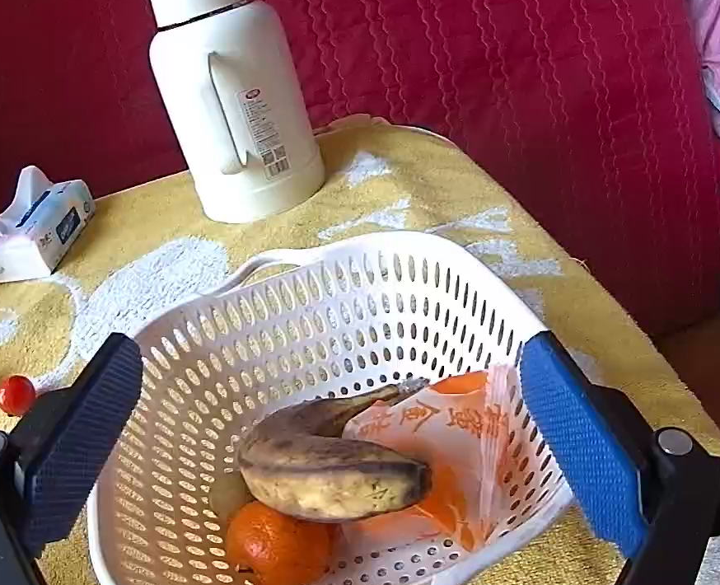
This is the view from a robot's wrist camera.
Q1. How far away does the white perforated basket at column 333, row 312 sit from the point where this was shot?
A: 7.4 cm
B: 25.3 cm
C: 13.7 cm
A1. B

Q2. What's the 3D distance the browned banana at column 333, row 465 to the spot at column 687, row 528?
A: 18.1 cm
B: 10.5 cm
A2. B

Q3. Now determine: the orange-printed plastic bag at column 440, row 436 or the spot at column 687, row 528, which is farther from the camera?
A: the orange-printed plastic bag at column 440, row 436
B: the spot at column 687, row 528
A3. A

